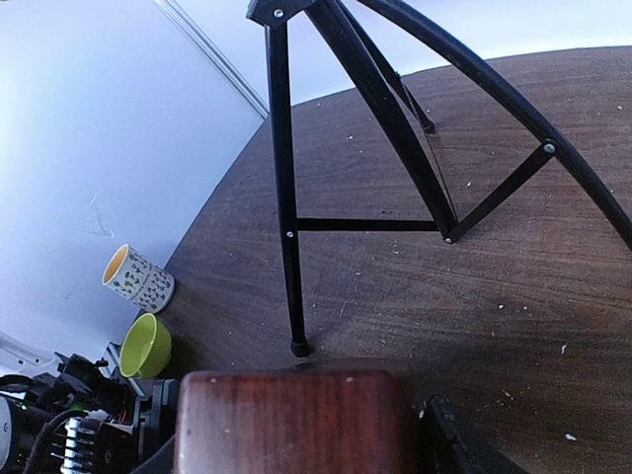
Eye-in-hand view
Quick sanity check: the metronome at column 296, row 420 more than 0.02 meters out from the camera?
yes
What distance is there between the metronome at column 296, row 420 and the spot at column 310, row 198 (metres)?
0.456 meters
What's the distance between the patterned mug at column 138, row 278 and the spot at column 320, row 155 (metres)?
0.387 meters
